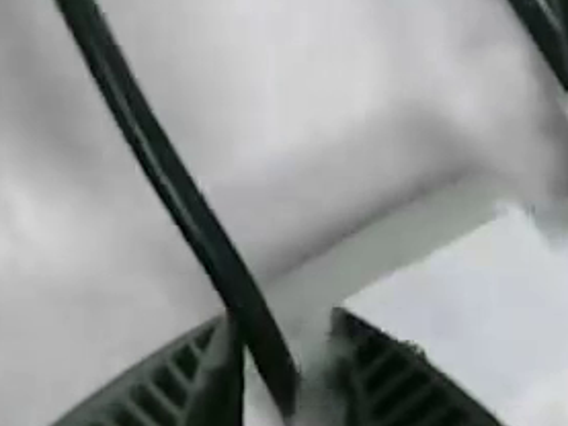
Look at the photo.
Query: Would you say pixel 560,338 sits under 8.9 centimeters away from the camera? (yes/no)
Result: No.
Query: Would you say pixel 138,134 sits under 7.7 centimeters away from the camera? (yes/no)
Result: No.
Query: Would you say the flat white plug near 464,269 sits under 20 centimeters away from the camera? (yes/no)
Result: Yes.
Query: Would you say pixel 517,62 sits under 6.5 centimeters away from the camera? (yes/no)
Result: No.
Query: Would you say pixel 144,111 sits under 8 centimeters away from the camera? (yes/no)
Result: No.
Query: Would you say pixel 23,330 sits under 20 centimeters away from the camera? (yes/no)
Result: Yes.
